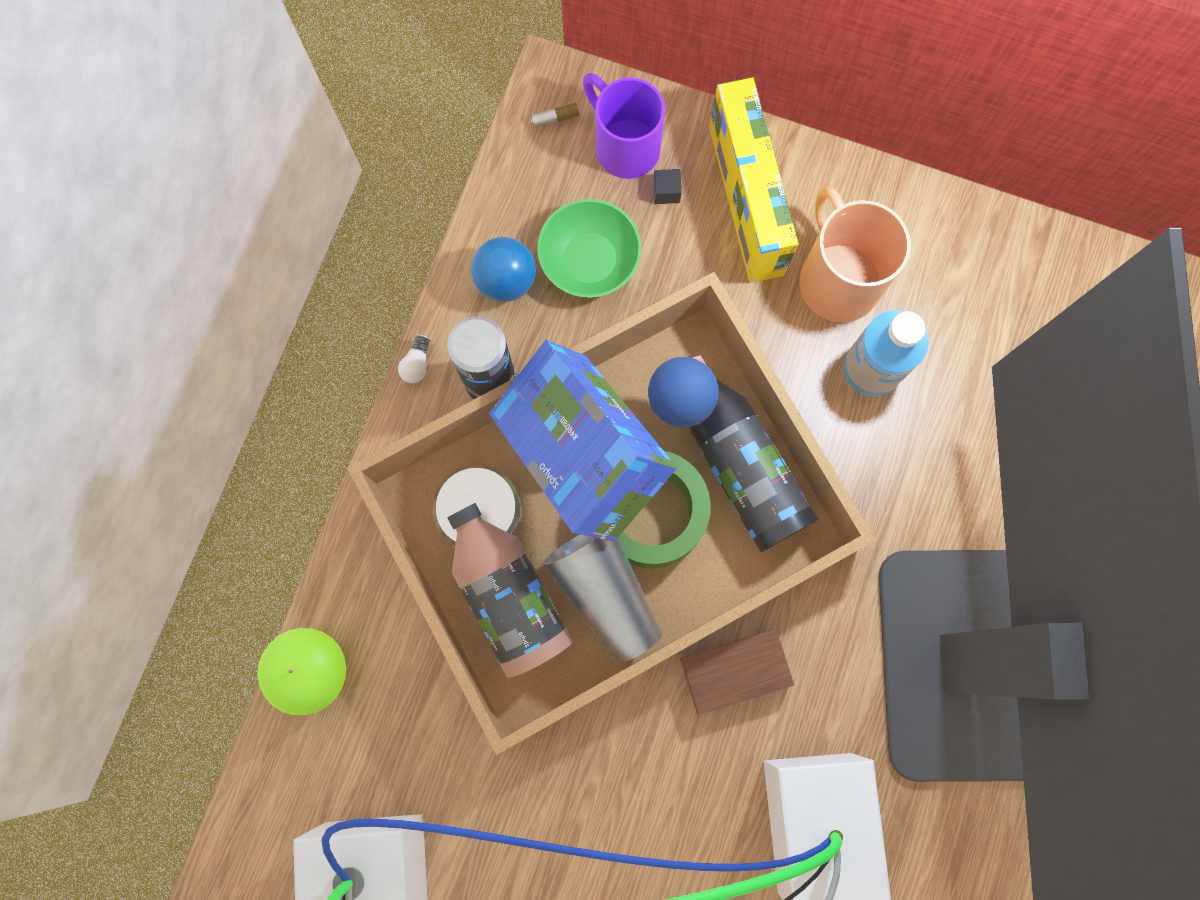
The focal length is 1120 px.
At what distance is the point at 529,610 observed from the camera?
102.2 centimetres

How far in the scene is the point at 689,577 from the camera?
1.11m

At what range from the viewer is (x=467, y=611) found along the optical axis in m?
1.10

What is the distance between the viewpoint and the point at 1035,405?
0.92 metres

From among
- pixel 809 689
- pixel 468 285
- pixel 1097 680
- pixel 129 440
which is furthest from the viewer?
pixel 129 440

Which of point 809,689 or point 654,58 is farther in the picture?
point 654,58

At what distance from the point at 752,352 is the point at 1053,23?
439 millimetres

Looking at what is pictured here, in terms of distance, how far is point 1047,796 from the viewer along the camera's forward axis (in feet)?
2.95

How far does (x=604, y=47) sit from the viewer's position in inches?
56.54

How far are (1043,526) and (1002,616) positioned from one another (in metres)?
0.22

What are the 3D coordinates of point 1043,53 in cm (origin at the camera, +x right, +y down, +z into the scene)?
(45.2, -40.4, 114.7)

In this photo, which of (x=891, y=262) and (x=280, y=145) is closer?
(x=891, y=262)

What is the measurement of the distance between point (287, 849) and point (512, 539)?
0.37 metres

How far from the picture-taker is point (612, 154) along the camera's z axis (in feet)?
3.77

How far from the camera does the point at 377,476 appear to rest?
3.627 ft

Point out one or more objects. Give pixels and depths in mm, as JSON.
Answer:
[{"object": "bottle", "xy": [505, 594], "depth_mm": 1018}, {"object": "bowl", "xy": [589, 248], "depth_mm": 1176}]

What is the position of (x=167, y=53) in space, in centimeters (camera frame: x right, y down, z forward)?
(-45.6, -41.8, 118.5)

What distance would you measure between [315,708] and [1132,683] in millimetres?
688
